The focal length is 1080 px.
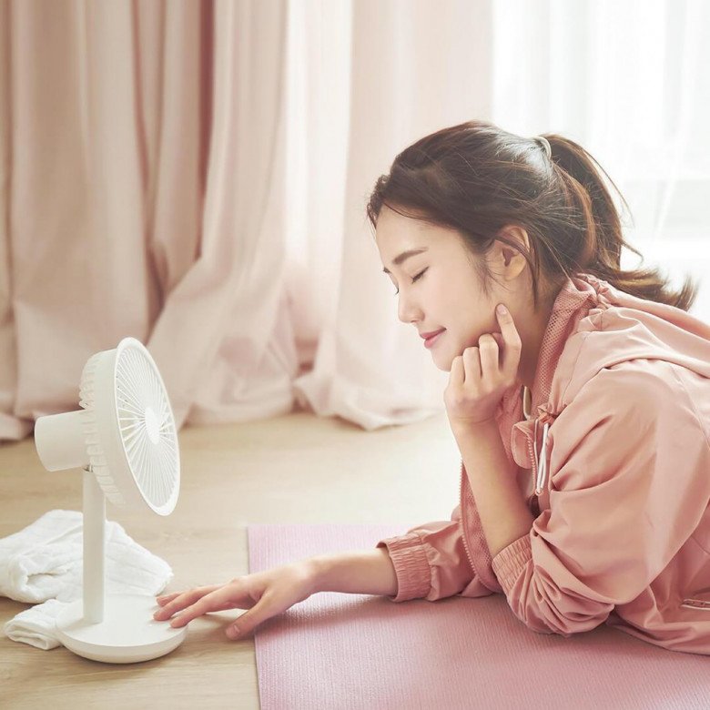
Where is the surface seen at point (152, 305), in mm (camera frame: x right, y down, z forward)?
(-549, -134, 2936)

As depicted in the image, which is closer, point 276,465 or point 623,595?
point 623,595

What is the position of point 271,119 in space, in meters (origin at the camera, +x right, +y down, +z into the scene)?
(-0.22, -0.61, 2.83)

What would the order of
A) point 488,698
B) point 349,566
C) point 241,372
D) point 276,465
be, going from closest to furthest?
point 488,698 → point 349,566 → point 276,465 → point 241,372

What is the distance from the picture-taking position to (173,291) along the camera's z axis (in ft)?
9.40

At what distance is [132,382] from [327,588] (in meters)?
0.44

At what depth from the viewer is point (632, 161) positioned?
9.68 feet

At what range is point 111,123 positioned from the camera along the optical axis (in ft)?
9.05

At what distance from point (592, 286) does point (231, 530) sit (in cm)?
86

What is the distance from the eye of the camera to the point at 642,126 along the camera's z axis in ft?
9.71

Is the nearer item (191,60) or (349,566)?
(349,566)

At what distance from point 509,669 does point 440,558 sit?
0.89ft

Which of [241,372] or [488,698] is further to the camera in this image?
[241,372]

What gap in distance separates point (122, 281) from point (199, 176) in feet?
1.24

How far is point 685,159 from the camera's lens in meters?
3.05

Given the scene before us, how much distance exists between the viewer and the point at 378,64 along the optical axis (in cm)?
274

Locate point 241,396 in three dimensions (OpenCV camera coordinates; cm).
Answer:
(-30, 11, 287)

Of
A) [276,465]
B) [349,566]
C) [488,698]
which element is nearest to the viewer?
[488,698]

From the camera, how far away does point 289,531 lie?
2.01 metres

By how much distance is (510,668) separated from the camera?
1455 millimetres

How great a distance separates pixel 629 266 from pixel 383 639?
68.8 inches

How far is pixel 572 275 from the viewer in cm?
161

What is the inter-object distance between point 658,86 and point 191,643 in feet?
6.83
